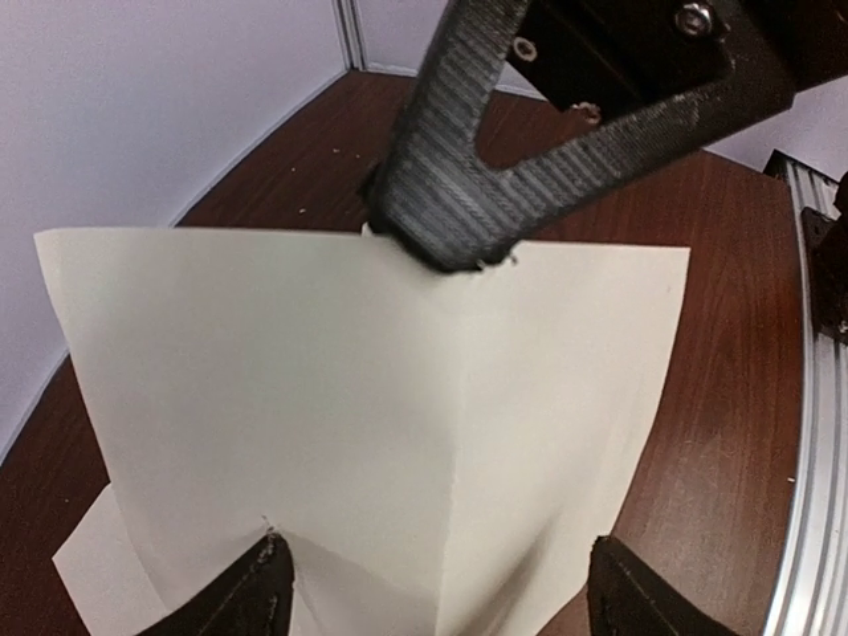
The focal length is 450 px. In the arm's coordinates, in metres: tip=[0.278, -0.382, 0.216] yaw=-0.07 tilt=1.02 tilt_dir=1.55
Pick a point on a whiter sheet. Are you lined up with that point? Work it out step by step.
Whiter sheet: at (437, 433)
Spot straight below the gripper: (440, 562)
Gap right in the image ≈ 0.003 m
Gap up in the image ≈ 0.018 m
Image right, in the arm's axes = (cos(yaw), sin(yaw)) = (cos(-0.07), sin(-0.07)) = (0.998, -0.070)
Image up, in the arm's axes = (-sin(yaw), cos(yaw)) = (0.070, 0.998)
Move = gap right * image right + gap up * image up = 0.003 * (0.998, -0.070) + 0.018 * (0.070, 0.998) = (0.004, 0.018) m
Target = tip + move = (0.278, -0.382) + (0.004, 0.018) = (0.282, -0.364) m
Distance to move = sqrt(0.004^2 + 0.018^2) = 0.018 m
Lined up (within 0.02 m)? 0.018 < 0.02, so yes
